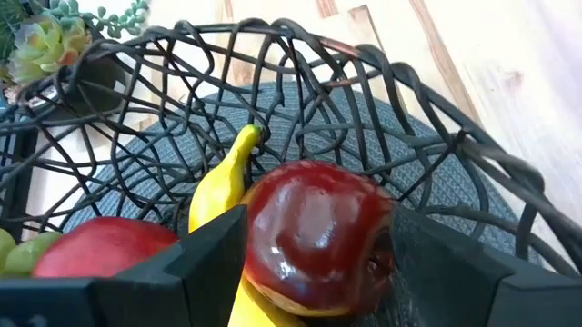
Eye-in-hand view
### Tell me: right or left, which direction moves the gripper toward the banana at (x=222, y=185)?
left

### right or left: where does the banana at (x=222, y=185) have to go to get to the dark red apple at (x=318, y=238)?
right

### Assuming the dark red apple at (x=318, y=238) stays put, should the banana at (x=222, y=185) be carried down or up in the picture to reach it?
down

